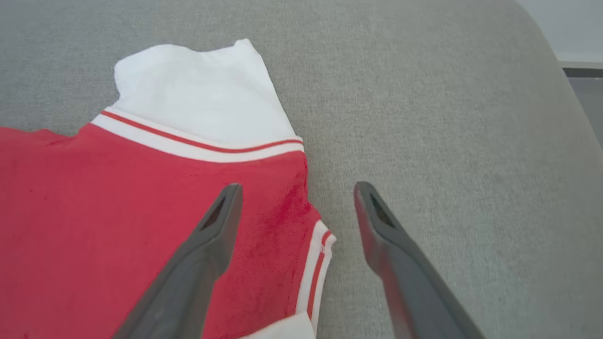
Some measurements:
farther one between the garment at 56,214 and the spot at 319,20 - the spot at 319,20
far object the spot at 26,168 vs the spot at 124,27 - the spot at 124,27
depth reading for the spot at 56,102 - 0.239 meters
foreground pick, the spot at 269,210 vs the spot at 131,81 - the spot at 269,210
